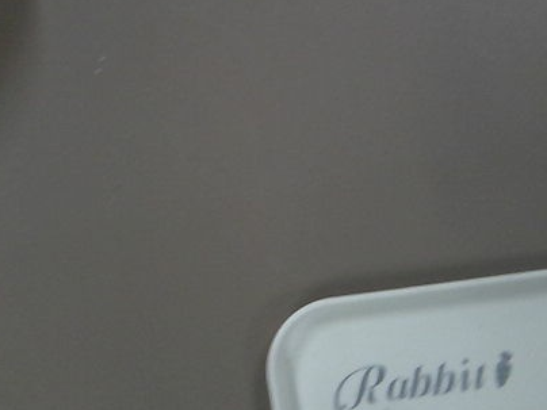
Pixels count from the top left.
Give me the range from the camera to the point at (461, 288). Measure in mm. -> Depth: 302 millimetres.
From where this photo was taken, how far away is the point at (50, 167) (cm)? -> Roughly 32.0 centimetres.
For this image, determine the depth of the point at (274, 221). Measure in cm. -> The camera is 31.4 centimetres from the point at (274, 221).
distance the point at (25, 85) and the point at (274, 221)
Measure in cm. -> 14.7 centimetres
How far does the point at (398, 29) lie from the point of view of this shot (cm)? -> Roughly 32.7 centimetres from the viewpoint.
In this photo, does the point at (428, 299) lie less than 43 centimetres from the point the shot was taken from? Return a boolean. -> true
